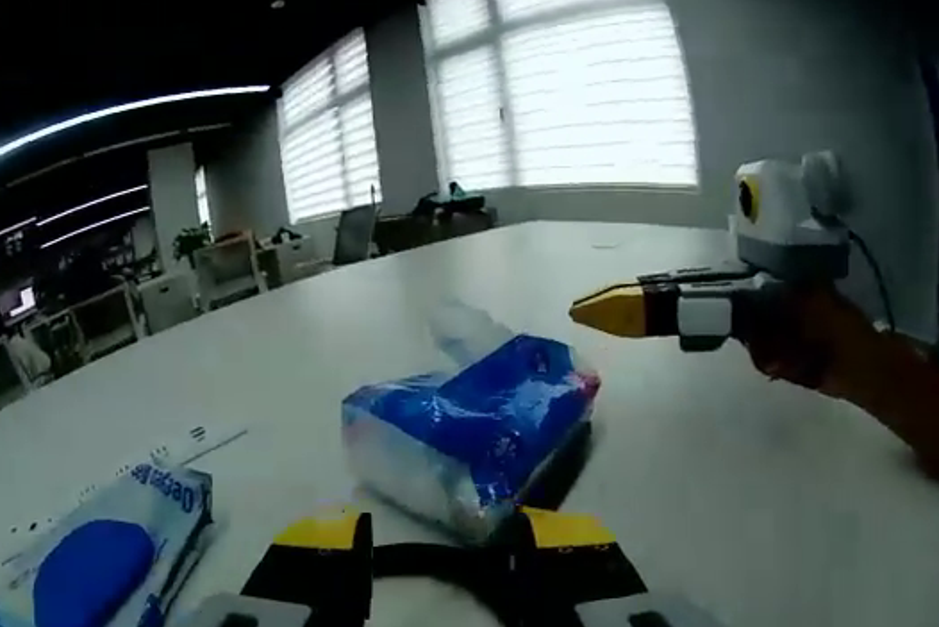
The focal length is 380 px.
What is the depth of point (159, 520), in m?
0.16
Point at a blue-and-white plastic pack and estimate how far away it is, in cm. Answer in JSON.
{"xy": [452, 445], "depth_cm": 15.5}
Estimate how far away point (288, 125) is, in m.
3.70
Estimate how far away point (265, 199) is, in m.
4.43
